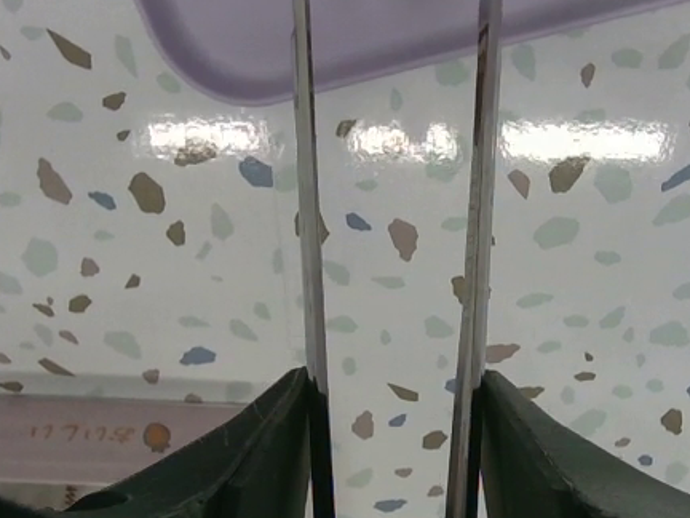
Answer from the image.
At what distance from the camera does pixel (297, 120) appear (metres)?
0.251
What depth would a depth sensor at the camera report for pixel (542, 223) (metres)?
0.266
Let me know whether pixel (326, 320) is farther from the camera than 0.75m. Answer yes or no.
No.
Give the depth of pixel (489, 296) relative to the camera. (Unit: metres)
0.285
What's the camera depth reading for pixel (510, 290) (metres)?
0.284
